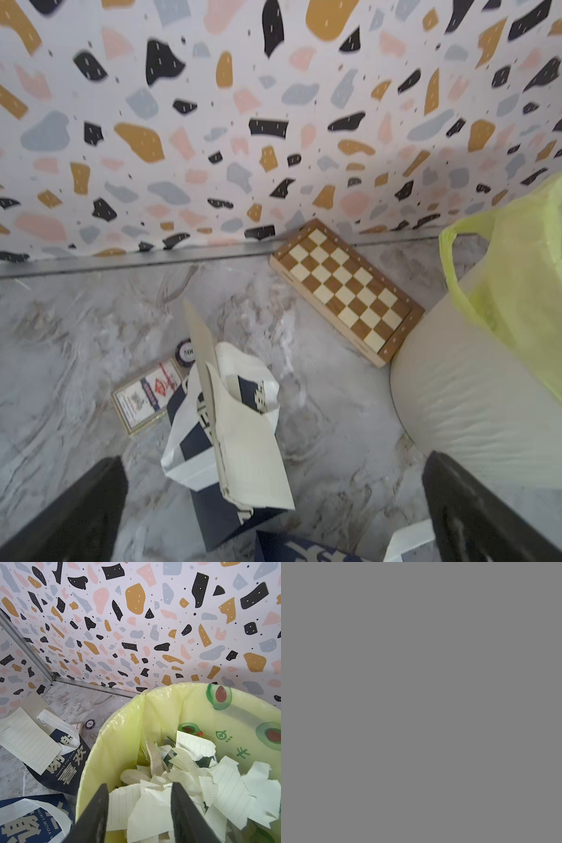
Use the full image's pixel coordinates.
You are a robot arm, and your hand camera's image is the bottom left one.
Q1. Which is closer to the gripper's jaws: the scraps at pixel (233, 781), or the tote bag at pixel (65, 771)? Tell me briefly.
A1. Looks like the scraps.

